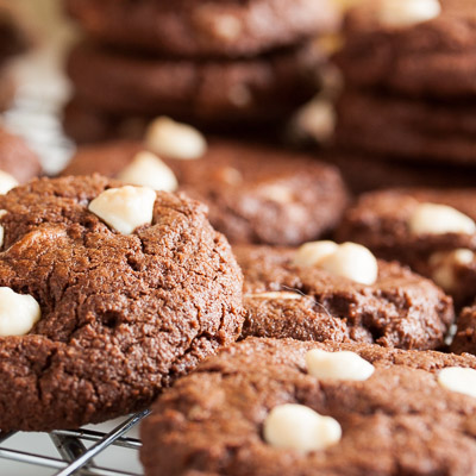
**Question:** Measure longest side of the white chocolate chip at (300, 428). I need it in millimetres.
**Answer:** 11 mm

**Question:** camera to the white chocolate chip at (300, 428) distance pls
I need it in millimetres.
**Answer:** 196 mm

